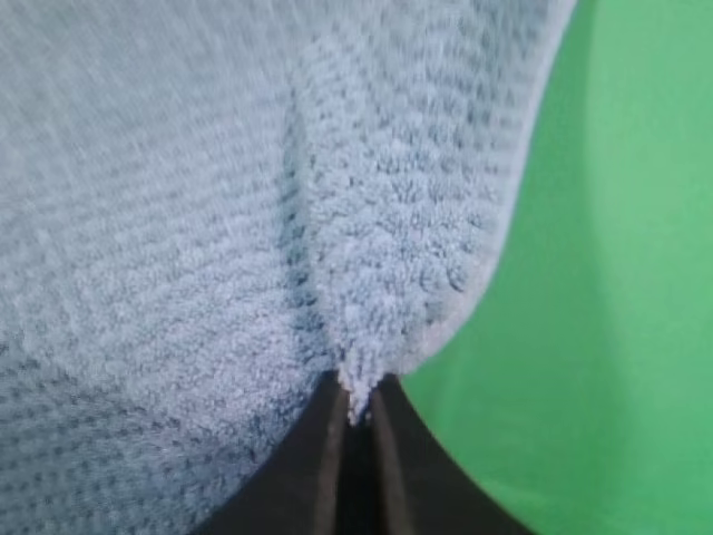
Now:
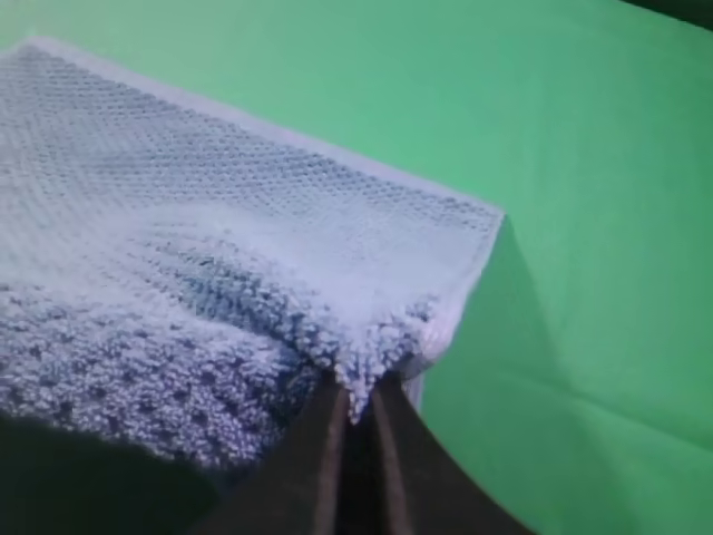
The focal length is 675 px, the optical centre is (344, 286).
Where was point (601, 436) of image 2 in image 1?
out of view
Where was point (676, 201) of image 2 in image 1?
out of view
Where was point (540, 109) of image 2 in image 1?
out of view
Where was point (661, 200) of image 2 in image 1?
out of view
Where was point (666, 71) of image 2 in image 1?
out of view
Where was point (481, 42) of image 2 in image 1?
out of view
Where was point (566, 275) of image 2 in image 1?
out of view
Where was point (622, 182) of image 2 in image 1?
out of view
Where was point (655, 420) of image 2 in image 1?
out of view
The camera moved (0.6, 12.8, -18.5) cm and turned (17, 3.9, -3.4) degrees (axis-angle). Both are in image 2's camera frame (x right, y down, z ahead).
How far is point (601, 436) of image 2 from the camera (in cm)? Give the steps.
In image 1: out of view, so can't triangulate
Estimated depth ~ 40.1 cm
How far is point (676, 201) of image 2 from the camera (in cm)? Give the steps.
In image 1: out of view, so can't triangulate
Estimated depth ~ 47.2 cm
